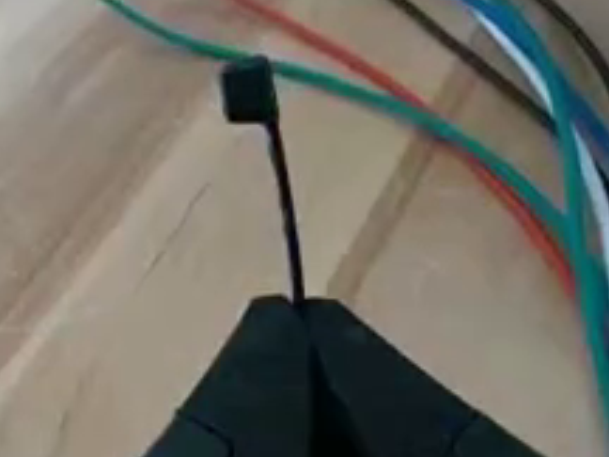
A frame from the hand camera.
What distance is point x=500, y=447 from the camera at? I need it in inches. 2.8 in
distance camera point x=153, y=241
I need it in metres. 0.186 m
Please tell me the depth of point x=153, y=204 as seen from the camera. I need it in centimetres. 19.4 cm
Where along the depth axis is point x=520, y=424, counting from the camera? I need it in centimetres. 14.5 cm
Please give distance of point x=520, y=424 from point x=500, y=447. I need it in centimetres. 7.7 cm
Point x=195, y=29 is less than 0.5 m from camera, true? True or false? true
